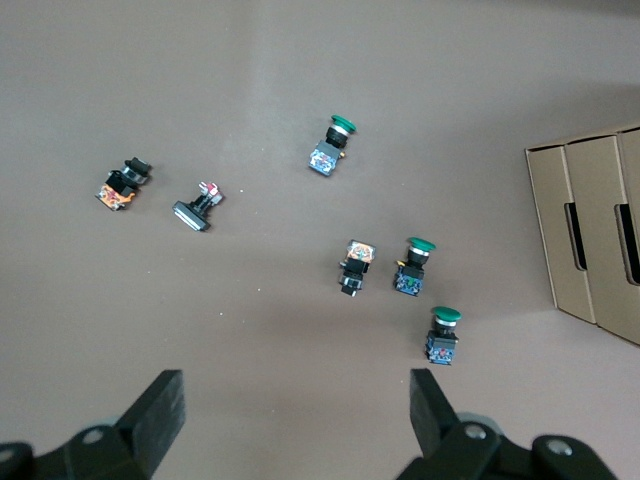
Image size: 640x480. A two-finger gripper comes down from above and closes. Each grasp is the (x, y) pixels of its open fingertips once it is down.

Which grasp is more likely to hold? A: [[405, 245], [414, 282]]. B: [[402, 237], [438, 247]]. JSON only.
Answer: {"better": "B", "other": "finger_hits_object"}

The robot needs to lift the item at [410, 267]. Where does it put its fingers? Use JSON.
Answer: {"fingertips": [[391, 258], [428, 269]]}

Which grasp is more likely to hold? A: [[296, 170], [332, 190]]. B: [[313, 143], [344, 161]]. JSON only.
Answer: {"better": "B", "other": "misses"}

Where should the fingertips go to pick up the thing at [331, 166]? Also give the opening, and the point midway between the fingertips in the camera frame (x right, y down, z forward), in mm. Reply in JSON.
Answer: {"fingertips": [[314, 137], [350, 156]], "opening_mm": 57, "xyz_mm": [14, -131, 537]}

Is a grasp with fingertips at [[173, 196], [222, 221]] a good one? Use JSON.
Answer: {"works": true}

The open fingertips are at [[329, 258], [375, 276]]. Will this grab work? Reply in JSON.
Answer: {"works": true}

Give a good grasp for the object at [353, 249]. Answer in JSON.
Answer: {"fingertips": [[334, 258], [371, 273]]}

